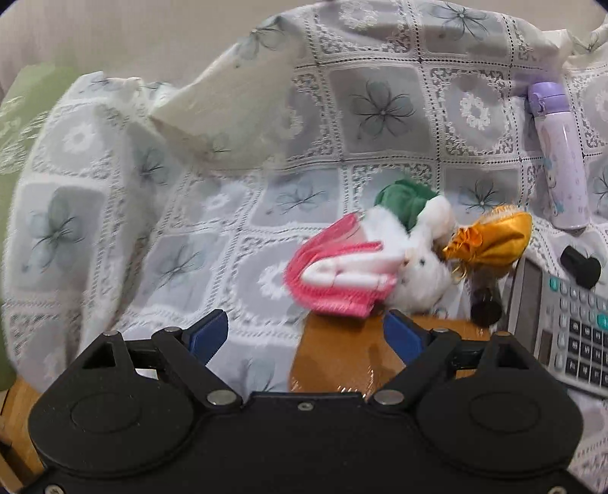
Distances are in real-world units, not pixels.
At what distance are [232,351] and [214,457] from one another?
0.191m

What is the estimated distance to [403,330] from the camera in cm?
11.5

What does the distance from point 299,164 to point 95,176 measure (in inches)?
10.23

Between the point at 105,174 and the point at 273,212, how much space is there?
0.691ft

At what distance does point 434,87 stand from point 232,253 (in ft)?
0.980

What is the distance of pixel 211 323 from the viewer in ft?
0.387

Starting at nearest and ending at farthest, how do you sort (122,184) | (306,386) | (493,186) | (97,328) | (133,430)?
1. (133,430)
2. (306,386)
3. (97,328)
4. (122,184)
5. (493,186)

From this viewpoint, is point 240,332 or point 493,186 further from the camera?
point 493,186

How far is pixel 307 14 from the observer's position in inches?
9.17

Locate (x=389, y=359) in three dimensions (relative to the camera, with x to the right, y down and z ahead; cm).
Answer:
(5.7, 7.8, 18.1)

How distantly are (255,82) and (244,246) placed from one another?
0.194 meters

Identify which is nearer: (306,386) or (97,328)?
(306,386)

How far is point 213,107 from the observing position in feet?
1.005

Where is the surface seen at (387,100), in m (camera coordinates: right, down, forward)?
(0.089, -0.164, 0.275)

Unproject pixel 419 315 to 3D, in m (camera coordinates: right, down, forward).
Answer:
(0.089, 0.054, 0.208)

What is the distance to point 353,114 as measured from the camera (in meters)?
0.301

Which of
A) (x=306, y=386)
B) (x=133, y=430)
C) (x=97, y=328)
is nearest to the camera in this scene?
(x=133, y=430)

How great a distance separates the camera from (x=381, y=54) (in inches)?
9.86

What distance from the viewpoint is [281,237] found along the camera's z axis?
31.8 centimetres

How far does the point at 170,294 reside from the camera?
0.869 feet

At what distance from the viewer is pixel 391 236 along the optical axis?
237 mm

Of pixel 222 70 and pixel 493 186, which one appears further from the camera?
pixel 493 186

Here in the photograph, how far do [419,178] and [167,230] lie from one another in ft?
1.121
